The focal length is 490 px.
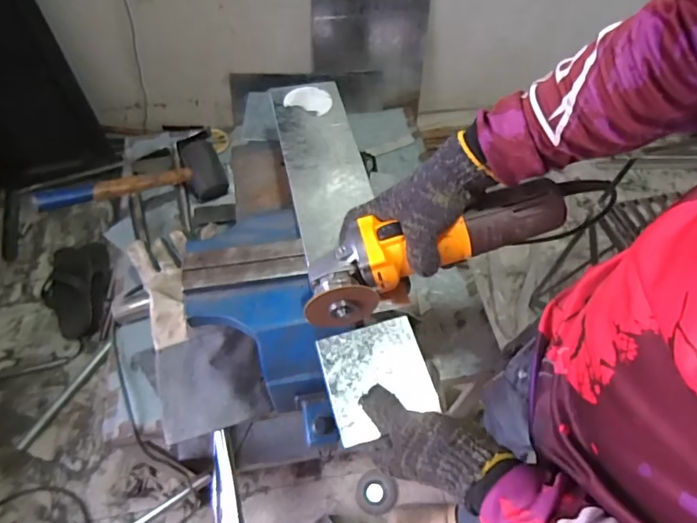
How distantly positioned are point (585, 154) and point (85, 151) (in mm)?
1474

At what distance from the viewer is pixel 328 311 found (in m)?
0.489

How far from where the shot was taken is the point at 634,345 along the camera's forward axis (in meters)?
0.305

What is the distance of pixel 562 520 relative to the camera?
0.352 meters

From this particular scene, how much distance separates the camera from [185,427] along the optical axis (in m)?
0.703

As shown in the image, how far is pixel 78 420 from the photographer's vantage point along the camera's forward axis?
1.208 m

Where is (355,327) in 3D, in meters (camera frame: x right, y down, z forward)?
(0.007, 0.071, 0.527)

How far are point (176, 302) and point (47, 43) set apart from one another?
91.0 cm

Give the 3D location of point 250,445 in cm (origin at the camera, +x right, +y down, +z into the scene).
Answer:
(-20.9, 39.0, 103.8)

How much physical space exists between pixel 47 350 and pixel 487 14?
1586mm

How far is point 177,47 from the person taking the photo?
1.422 m

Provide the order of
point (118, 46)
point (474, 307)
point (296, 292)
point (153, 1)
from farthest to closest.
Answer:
point (118, 46) > point (153, 1) > point (474, 307) > point (296, 292)

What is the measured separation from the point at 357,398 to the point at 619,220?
3.007ft

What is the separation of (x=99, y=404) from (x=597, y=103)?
1287mm

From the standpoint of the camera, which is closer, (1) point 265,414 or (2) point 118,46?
(1) point 265,414

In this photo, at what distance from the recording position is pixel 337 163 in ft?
2.119

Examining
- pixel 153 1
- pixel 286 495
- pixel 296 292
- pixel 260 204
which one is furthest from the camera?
pixel 153 1

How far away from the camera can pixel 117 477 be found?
3.721 feet

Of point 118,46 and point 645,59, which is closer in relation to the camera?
point 645,59

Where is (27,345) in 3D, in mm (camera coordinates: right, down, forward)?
(-842, 221, 1289)

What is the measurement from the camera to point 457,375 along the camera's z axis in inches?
30.34

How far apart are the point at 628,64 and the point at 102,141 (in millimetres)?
1488
